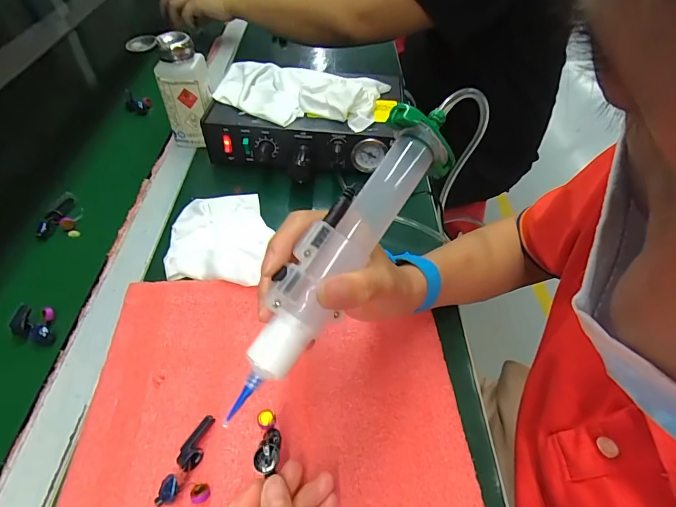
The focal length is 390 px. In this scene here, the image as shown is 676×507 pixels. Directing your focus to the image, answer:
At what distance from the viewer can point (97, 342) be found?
1.058 ft

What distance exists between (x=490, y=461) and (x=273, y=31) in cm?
67.6

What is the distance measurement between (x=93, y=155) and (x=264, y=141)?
1.953 ft

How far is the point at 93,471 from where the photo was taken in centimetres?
25.4

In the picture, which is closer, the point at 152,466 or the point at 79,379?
the point at 152,466

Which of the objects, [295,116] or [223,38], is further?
[223,38]

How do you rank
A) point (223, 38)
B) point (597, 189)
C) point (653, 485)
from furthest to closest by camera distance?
point (223, 38), point (597, 189), point (653, 485)

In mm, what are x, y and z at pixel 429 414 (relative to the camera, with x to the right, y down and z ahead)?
(67, 118, 288)

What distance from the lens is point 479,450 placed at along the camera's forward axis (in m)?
0.28

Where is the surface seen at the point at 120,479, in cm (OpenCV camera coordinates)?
(-13.9, 14.5, 25.2)

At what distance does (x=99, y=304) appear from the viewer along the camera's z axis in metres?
0.35

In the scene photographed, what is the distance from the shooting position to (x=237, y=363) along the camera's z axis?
0.31m

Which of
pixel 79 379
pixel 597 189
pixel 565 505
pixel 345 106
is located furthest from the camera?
pixel 345 106

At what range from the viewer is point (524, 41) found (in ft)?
2.51

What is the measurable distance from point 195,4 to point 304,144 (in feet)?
1.27

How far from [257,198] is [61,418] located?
0.854 ft

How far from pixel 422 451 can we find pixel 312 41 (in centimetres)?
60.2

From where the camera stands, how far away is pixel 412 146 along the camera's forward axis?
0.754ft

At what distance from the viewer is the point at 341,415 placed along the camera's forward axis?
28.6 cm

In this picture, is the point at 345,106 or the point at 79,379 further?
the point at 345,106

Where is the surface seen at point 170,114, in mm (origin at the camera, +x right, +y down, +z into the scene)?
(-198, -164, 466)

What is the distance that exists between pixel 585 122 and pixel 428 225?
27.52 inches

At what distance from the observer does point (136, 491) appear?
0.814ft
